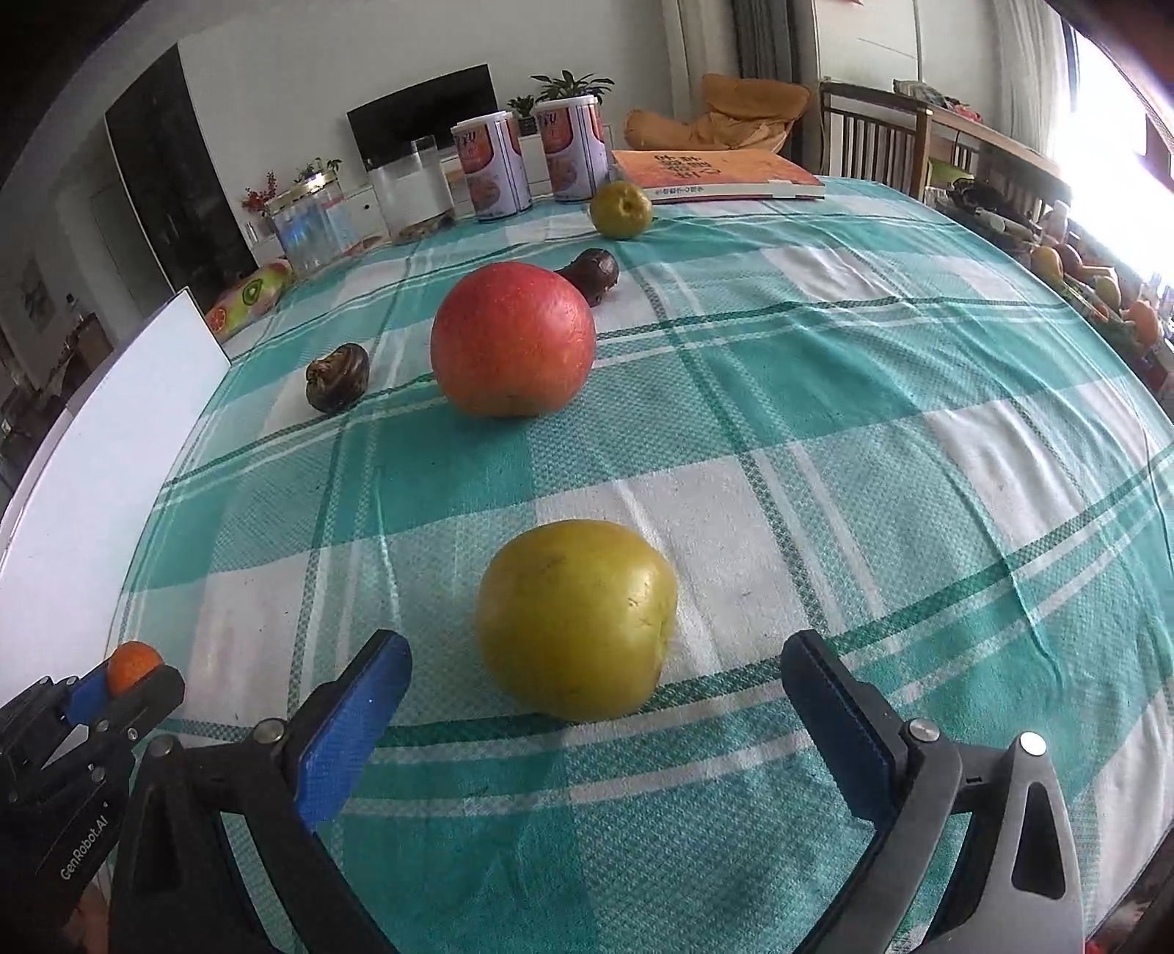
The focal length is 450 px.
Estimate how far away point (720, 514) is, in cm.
14.7
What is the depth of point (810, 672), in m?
0.089
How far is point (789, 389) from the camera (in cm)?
17.9
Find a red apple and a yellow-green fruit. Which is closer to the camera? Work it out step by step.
Red apple: at (511, 329), depth: about 14.6 cm
Yellow-green fruit: at (577, 601), depth: about 9.1 cm
Comparison: 9.1 < 14.6
Closer: yellow-green fruit
